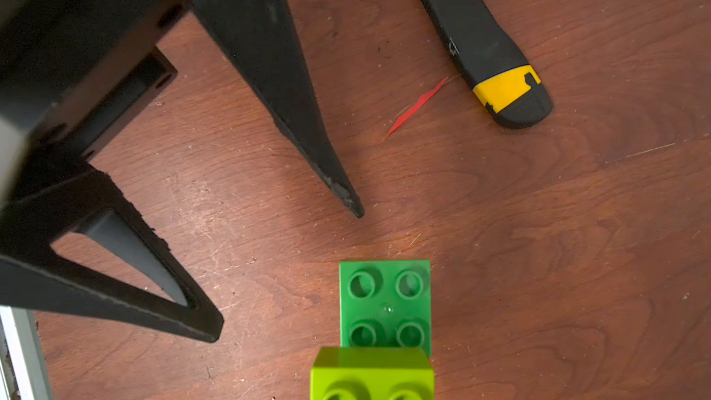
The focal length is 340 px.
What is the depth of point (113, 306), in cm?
10.4
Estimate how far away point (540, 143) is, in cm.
24.8
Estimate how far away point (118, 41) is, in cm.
7.7
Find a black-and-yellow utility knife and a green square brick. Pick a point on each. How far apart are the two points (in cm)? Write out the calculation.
Black-and-yellow utility knife: pixel (501, 77), depth: about 23.2 cm
Green square brick: pixel (386, 290), depth: about 11.2 cm
Difference in the image plane: about 14.8 cm
Depth difference = 23.2 - 11.2 = 12.0 cm
Distance = sqrt(difference in the image plane^2 + depth difference^2) = sqrt(14.8^2 + 12.0^2) = 19.1 cm
